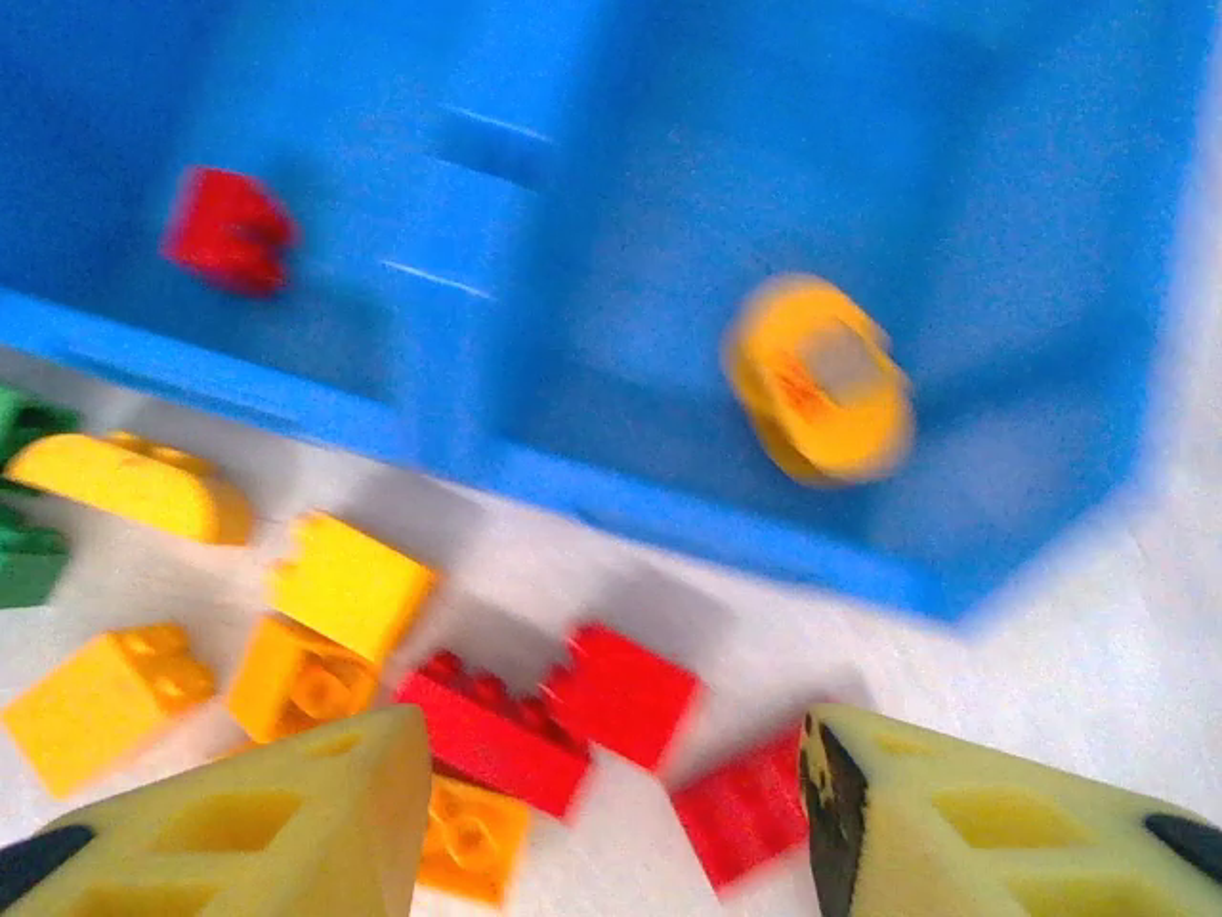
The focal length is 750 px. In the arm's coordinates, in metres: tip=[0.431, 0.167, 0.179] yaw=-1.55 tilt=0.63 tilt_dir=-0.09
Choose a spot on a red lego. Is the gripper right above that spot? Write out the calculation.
Red lego: at (231, 230)
Where the gripper would land: (579, 654)
Offset right in the picture ≈ -0.109 m
Offset up in the picture ≈ 0.133 m
Picture right, in the arm's axes = (cos(yaw), sin(yaw)) = (cos(-1.55), sin(-1.55)) = (0.021, -1.000)
Picture up, in the arm's axes = (-sin(yaw), cos(yaw)) = (1.000, 0.021)
Move = offset right · picture right + offset up · picture up = -0.109 · (0.021, -1.000) + 0.133 · (1.000, 0.021) = (0.131, 0.112) m
Goal = tip + move = (0.431, 0.167) + (0.131, 0.112) = (0.562, 0.279) m
Distance to move = √(0.131² + 0.112²) = 0.172 m
Lined up (within 0.02 m)? 0.172 ≥ 0.02, so no
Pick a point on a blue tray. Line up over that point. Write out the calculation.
Blue tray: at (541, 195)
Where the gripper would land: (579, 654)
Offset right in the picture ≈ -0.010 m
Offset up in the picture ≈ 0.104 m
Picture right, in the arm's axes = (cos(yaw), sin(yaw)) = (cos(-1.55), sin(-1.55)) = (0.021, -1.000)
Picture up, in the arm's axes = (-sin(yaw), cos(yaw)) = (1.000, 0.021)
Move = offset right · picture right + offset up · picture up = -0.010 · (0.021, -1.000) + 0.104 · (1.000, 0.021) = (0.104, 0.012) m
Goal = tip + move = (0.431, 0.167) + (0.104, 0.012) = (0.535, 0.179) m
Distance to move = √(0.104² + 0.012²) = 0.105 m
Lined up before the move (within 0.02 m)? 0.105 ≥ 0.02, so no
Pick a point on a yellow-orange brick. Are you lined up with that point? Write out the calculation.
Yellow-orange brick: at (128, 679)
Where the gripper would land: (579, 654)
Offset right in the picture ≈ -0.132 m
Offset up in the picture ≈ -0.005 m
Picture right, in the arm's axes = (cos(yaw), sin(yaw)) = (cos(-1.55), sin(-1.55)) = (0.021, -1.000)
Picture up, in the arm's axes = (-sin(yaw), cos(yaw)) = (1.000, 0.021)
Move = offset right · picture right + offset up · picture up = -0.132 · (0.021, -1.000) + (-0.005) · (1.000, 0.021) = (-0.008, 0.132) m
Goal = tip + move = (0.431, 0.167) + (-0.008, 0.132) = (0.423, 0.299) m
Distance to move = √((-0.008)² + 0.132²) = 0.132 m
Lined up (within 0.02 m)? 0.132 ≥ 0.02, so no
